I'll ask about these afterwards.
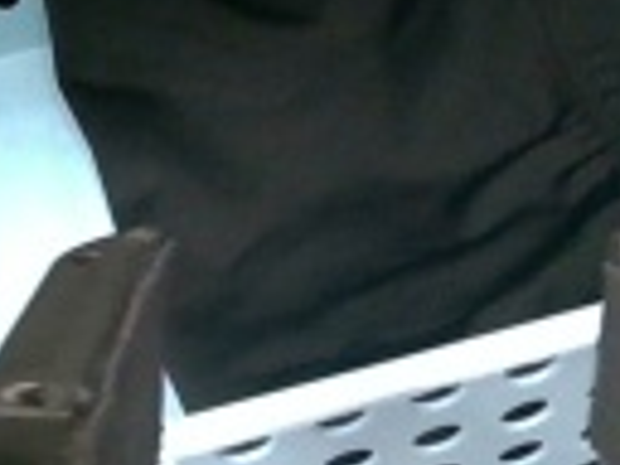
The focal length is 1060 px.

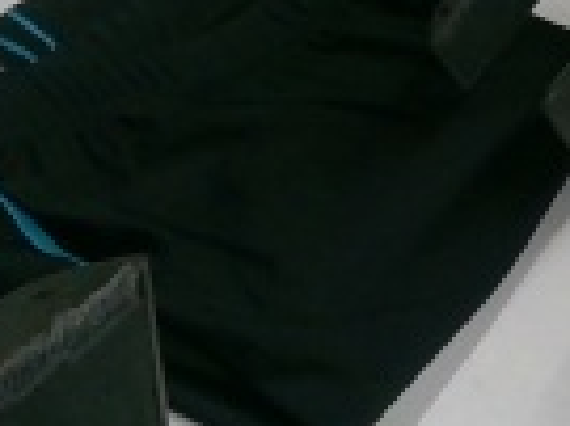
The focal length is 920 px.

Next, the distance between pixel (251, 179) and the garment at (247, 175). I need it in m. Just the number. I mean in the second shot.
0.002

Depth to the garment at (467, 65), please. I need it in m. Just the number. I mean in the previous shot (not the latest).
0.274

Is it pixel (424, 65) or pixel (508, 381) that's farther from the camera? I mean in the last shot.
pixel (424, 65)

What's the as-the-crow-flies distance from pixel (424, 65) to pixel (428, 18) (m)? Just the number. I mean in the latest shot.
0.022

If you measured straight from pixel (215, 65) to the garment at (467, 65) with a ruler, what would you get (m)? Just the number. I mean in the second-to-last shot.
0.070

